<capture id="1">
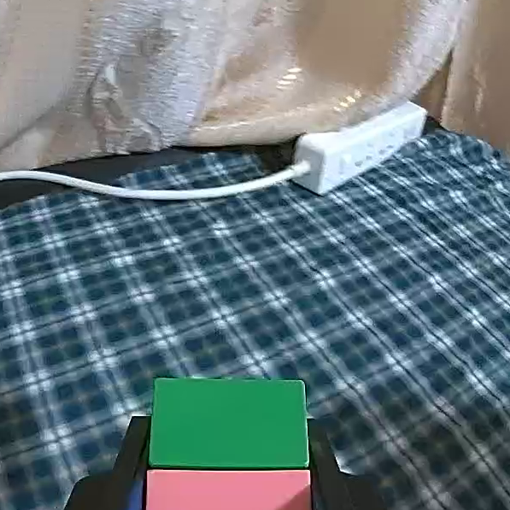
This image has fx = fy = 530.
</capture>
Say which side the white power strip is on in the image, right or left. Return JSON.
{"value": "right"}

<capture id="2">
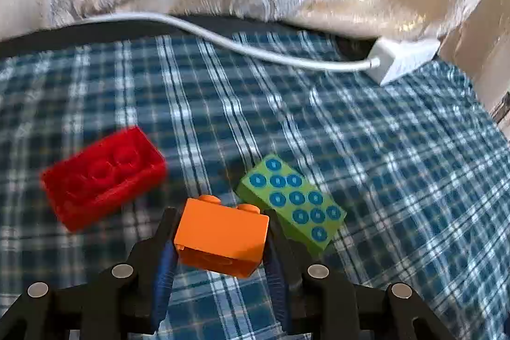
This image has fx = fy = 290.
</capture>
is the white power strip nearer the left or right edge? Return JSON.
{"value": "right"}

